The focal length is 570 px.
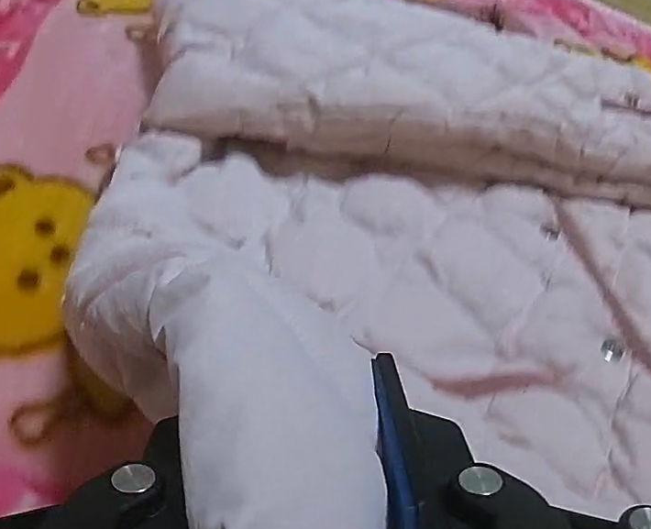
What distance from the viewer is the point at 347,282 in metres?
0.277

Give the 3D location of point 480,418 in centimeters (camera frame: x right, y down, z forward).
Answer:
(6.6, 6.6, 22.9)

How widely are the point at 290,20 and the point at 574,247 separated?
0.247m

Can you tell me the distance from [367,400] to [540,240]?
270 millimetres

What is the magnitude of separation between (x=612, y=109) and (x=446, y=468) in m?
0.423

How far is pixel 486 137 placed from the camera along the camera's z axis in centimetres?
34.2

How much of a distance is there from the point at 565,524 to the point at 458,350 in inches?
7.46

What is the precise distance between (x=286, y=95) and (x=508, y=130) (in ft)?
0.471

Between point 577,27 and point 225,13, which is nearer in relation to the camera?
point 225,13

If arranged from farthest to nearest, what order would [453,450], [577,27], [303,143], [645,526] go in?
[577,27], [303,143], [453,450], [645,526]

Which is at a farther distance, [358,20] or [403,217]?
[358,20]

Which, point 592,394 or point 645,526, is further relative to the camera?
point 592,394

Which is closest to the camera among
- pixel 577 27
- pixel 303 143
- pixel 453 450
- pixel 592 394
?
pixel 453 450

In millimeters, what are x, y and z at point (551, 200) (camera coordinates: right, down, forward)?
(160, -44, 376)

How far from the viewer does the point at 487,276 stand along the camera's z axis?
303 mm

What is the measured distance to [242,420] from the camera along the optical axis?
0.089 m

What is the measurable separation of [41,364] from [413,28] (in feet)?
1.108

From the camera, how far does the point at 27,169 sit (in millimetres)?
327

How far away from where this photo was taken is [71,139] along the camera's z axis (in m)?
0.355

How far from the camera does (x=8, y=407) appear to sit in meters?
0.222

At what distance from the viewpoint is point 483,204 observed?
354 mm

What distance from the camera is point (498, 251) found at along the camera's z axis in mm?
322

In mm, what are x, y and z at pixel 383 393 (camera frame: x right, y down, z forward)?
(11, 25, 108)
